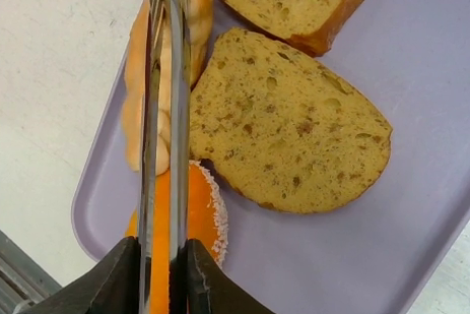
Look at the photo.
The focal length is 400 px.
The lavender tray at (419, 47) is the target; the vertical direction the slice needs to travel in the image is up.
from the camera's view, the lavender tray at (419, 47) is, relative to the slice, on the right.
For the orange bun versus the slice in the camera frame, the vertical direction is down.
In this photo, the way the slice must go, left or right, to reach the orange bun is left.
